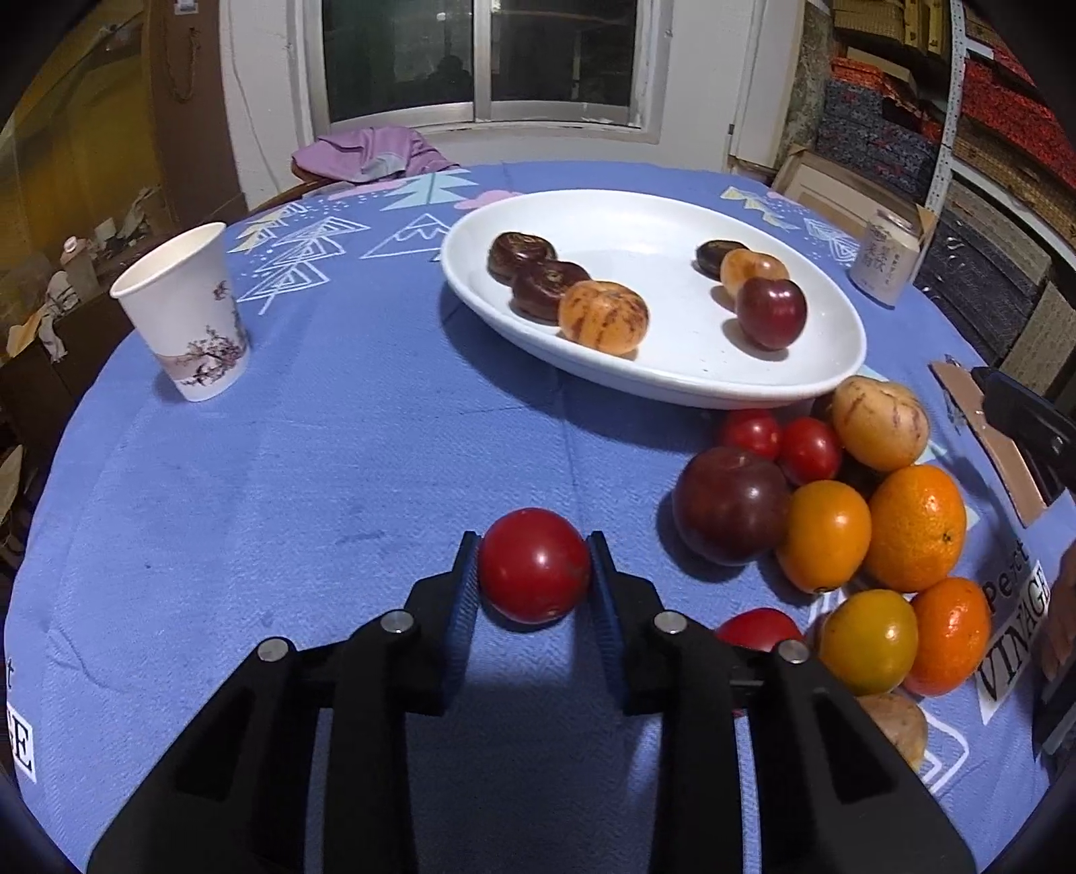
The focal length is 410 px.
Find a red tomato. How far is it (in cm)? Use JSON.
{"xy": [534, 565], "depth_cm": 10.0}
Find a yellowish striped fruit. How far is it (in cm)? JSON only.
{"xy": [877, 423], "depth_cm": 11.3}
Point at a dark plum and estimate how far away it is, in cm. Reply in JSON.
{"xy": [730, 503], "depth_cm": 10.9}
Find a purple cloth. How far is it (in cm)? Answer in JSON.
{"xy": [376, 154], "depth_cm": 77.1}
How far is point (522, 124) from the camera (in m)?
1.028
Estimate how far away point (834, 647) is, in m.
0.091
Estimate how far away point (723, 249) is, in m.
0.241
